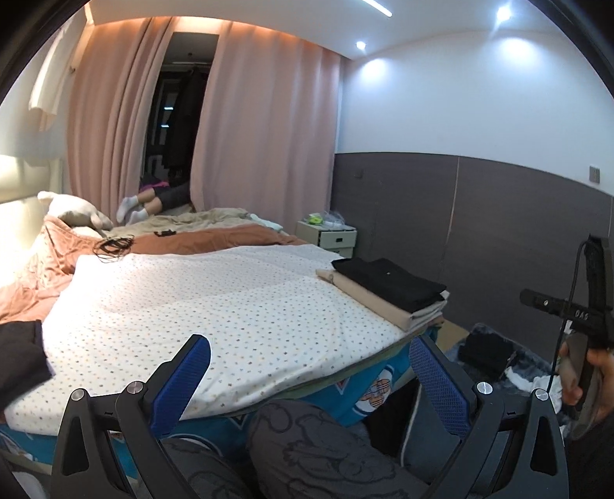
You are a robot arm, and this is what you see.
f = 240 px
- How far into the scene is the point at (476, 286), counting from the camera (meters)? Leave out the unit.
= 1.31
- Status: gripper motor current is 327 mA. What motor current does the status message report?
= The reported gripper motor current is 327 mA.
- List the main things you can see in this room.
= I can see a bed, a patterned sheet, pink curtains, a small cabinet with drawers, folded fabric, a stuffed toy, a coiled dark cable and a dark wall panel.
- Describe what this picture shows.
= A wide-angle view of a bedroom shows a large bed with folded fabric on it, long curtains behind it, and gripper jaws with blue pads in the foreground.
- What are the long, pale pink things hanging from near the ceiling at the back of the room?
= They are curtains.
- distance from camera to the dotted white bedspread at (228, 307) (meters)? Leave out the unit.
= 0.63
